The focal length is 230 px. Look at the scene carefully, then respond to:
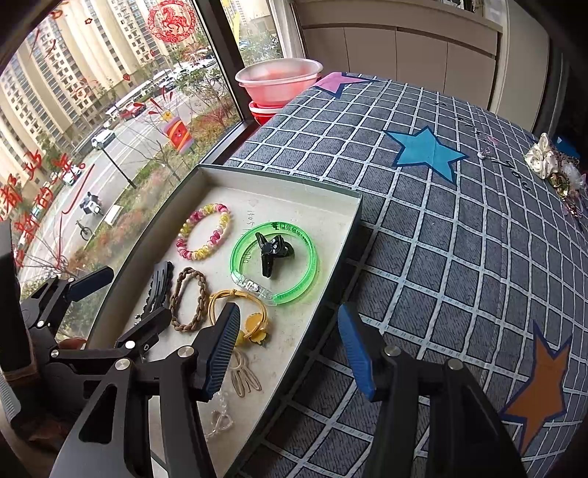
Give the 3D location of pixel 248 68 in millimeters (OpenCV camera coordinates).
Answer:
(-192, -902, 838)

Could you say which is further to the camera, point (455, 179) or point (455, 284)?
point (455, 179)

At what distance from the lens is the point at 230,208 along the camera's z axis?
0.824 ft

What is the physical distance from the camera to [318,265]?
0.197m

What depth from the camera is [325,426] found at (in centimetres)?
13.1

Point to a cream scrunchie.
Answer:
(544,158)

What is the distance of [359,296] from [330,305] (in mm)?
25

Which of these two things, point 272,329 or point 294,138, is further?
point 294,138

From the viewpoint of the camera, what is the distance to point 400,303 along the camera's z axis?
0.166 meters

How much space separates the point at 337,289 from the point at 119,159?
2.938ft

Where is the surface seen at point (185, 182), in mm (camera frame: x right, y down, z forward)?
(-128, -86, 255)

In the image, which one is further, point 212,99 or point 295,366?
point 212,99

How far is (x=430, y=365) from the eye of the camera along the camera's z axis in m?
0.067

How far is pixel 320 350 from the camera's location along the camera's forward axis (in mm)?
164

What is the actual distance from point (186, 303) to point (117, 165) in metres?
0.789

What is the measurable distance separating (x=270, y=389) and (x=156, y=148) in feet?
3.151

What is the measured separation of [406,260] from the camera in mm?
182

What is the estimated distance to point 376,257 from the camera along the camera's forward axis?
0.626ft
